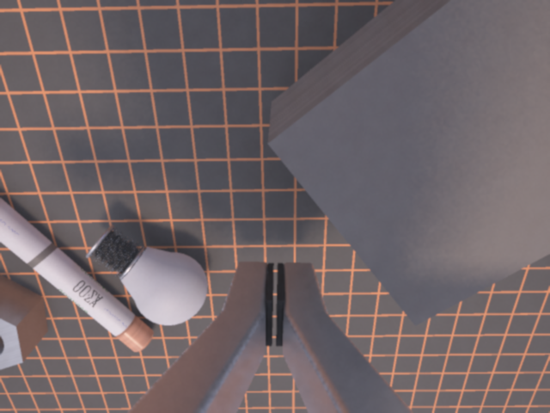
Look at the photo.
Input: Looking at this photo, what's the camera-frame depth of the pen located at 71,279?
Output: Around 13.1 centimeters.
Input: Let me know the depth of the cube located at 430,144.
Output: Around 6.4 centimeters.
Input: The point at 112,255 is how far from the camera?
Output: Around 11.8 centimeters.
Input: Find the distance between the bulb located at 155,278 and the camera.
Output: Around 11.6 centimeters.
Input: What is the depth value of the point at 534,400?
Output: Around 17.0 centimeters.
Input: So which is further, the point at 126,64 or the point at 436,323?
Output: The point at 436,323.
